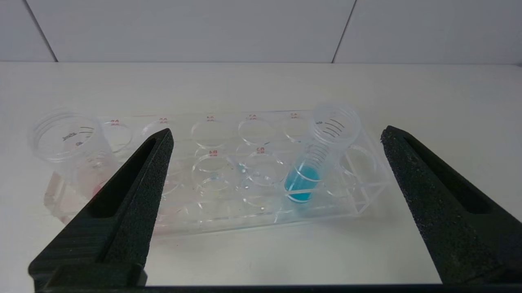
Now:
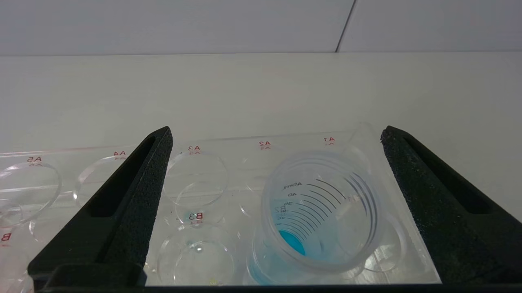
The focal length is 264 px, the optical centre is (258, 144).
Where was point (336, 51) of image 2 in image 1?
[332, 62]
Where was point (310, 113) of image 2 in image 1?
[313, 108]
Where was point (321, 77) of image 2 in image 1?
[320, 82]
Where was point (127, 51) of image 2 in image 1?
[174, 61]
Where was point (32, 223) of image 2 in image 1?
hidden
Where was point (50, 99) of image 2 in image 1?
[122, 95]
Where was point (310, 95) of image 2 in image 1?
[312, 95]
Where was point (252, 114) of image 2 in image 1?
[270, 108]
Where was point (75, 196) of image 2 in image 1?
hidden
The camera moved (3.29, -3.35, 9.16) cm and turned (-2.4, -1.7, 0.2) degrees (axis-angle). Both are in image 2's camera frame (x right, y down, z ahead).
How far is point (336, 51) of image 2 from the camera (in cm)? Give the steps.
Match in image 1: (332, 62)
Lens distortion: small
With the camera's turn undone = (332, 62) rotated by (2.4, 1.7, -0.2) degrees = (341, 49)
Shift in x = 341 - 336 = 5 px, too small to triangulate
Depth ≈ 34.1 cm
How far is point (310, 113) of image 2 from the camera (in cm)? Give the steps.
Match in image 1: (313, 108)
Lens distortion: small
With the camera's turn undone = (313, 108) rotated by (2.4, 1.7, -0.2) degrees = (321, 96)
Shift in y = 96 - 113 = -17 px
Pixels from centre = 96 - 144 = -48 px
Depth = (focal length · move down - pixels from centre · move ahead) / shift = (264 · (-3.35) - (-48) · 9.16) / (-17) = (-884.4 - (-439.68)) / (-17) = -444.72 / (-17) = 26.2 cm
